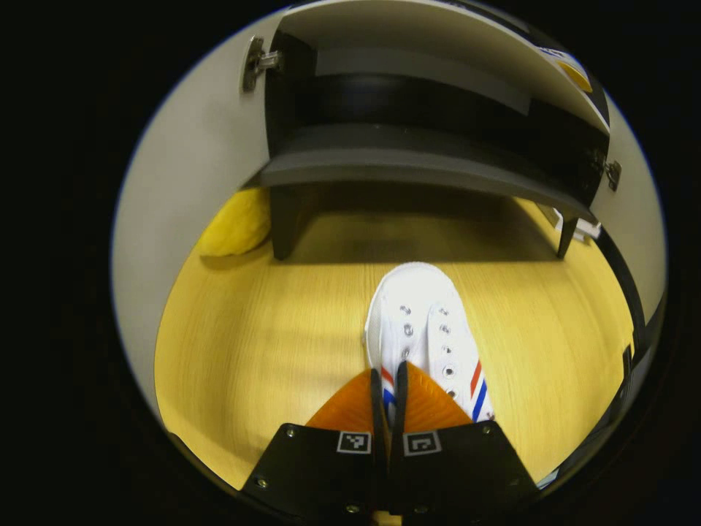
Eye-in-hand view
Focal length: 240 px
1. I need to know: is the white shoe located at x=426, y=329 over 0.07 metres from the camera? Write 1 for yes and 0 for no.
1
